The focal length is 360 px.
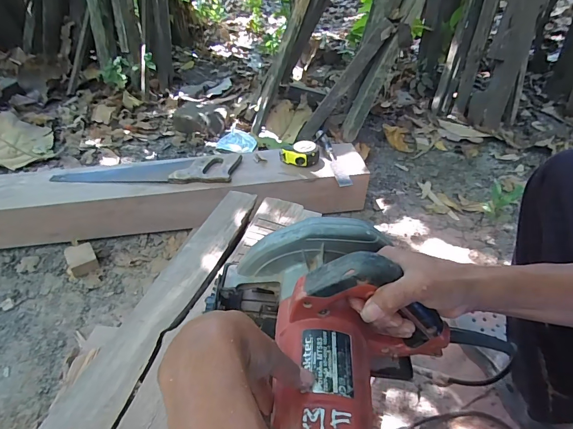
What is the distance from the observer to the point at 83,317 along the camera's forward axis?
0.839m

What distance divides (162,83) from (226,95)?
1.141ft

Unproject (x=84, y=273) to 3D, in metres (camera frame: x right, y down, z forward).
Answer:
(-0.529, 0.155, 0.932)

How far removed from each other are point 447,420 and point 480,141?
1010 millimetres

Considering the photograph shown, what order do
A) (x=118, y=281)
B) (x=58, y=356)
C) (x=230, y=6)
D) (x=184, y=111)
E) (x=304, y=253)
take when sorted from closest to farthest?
1. (x=304, y=253)
2. (x=58, y=356)
3. (x=118, y=281)
4. (x=184, y=111)
5. (x=230, y=6)

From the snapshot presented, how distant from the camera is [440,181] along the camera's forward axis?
1.180 meters

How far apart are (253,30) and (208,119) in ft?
3.915

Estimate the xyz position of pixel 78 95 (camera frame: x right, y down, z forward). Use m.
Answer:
(-1.059, -0.604, 1.809)

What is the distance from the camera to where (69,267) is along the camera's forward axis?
901 mm

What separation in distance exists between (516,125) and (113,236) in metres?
1.498

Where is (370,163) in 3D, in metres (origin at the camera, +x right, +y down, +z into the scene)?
(0.296, -0.182, 1.260)

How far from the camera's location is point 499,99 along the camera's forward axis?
4.360 feet

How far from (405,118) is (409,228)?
2.156 ft

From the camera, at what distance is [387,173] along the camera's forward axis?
4.033 feet

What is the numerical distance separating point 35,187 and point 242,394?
40.73 inches

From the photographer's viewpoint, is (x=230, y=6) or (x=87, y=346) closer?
(x=87, y=346)

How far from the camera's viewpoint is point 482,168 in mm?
1216

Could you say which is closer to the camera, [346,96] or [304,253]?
[304,253]

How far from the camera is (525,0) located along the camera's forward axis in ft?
3.859

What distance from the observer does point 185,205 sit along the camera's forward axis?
979mm

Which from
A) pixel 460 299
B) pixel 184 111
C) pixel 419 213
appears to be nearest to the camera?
pixel 460 299

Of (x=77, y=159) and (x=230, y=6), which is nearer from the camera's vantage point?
(x=77, y=159)

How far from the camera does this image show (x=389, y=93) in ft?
5.267
